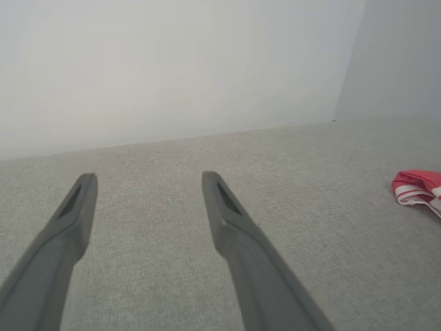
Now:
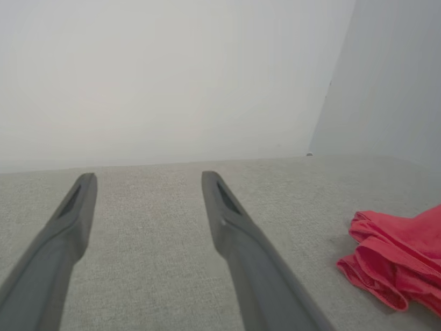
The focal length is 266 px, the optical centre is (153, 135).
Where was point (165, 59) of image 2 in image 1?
[180, 30]
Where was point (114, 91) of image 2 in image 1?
[129, 67]
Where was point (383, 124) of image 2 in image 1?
[415, 82]
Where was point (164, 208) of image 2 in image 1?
[192, 180]
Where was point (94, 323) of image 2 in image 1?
[135, 294]
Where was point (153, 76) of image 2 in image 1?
[168, 48]
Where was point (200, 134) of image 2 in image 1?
[220, 106]
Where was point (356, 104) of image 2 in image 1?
[385, 62]
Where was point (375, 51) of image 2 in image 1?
[405, 3]
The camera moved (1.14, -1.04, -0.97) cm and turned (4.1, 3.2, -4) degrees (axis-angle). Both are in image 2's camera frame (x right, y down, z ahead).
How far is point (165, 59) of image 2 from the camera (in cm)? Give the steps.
Match in image 1: (180, 30)
Lens distortion: small
Without the rotation = (180, 30) rotated by (-4.1, -3.2, 4) degrees = (171, 53)
Disparity in x = 171 - 165 = 6 px, too small to triangulate
Depth ≈ 56.2 cm
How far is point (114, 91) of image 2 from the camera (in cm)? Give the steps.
Match in image 1: (129, 67)
Lens distortion: small
Without the rotation = (129, 67) rotated by (-4.1, -3.2, 4) degrees = (119, 85)
Disparity in y = 85 - 91 = -6 px, too small to triangulate
Depth ≈ 56.0 cm
